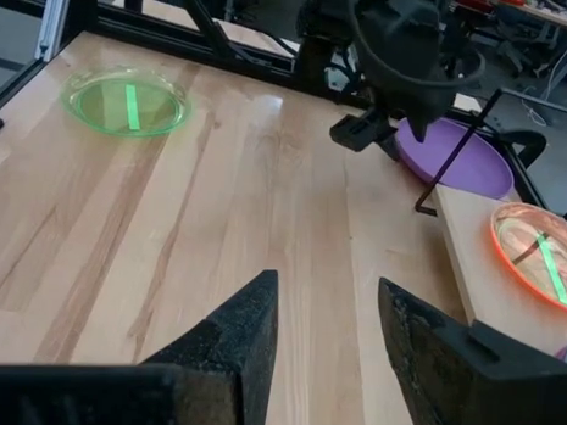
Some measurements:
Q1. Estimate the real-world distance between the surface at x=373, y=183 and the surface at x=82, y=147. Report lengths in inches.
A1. 14.3 inches.

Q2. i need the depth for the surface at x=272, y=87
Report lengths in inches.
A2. 25.4 inches.

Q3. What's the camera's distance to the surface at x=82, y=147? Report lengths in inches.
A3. 17.3 inches.

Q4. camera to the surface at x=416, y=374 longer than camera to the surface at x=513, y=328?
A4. No.

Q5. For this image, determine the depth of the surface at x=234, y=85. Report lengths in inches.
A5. 24.2 inches.

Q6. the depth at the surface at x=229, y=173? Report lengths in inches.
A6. 18.6 inches.

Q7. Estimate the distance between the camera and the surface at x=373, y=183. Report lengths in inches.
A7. 21.2 inches.

